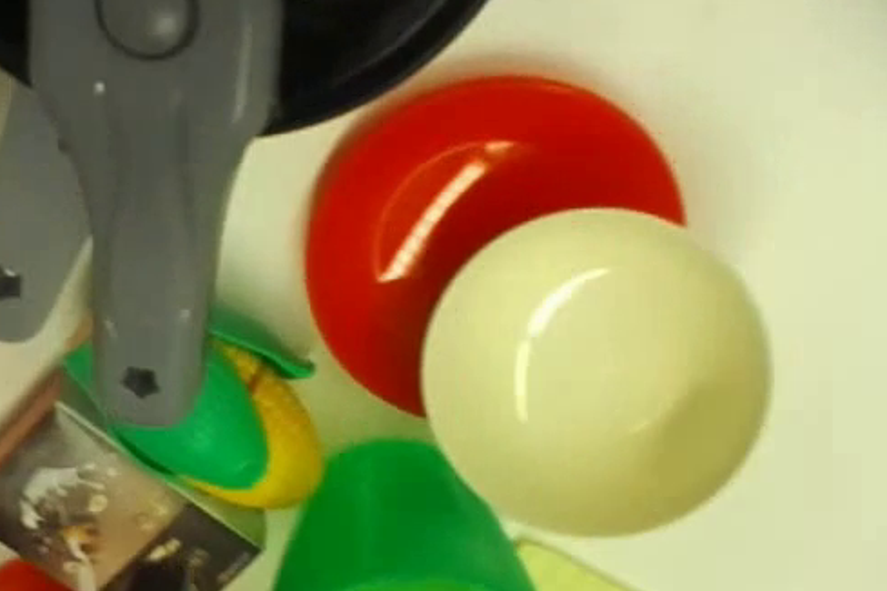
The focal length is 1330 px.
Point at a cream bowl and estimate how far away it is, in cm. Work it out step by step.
Pixel: (599, 370)
Opposite edges: (463, 474), (733, 272)
Apparent span = √((733 - 463)² + (474 - 272)²) = 337 px
True span ≈ 8.1 cm
Distance from the camera = focal length × true span / apparent span = 1330 × 8.1 / 337 = 32.0 cm
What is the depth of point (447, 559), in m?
0.31
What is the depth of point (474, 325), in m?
0.33
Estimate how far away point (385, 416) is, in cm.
37.1
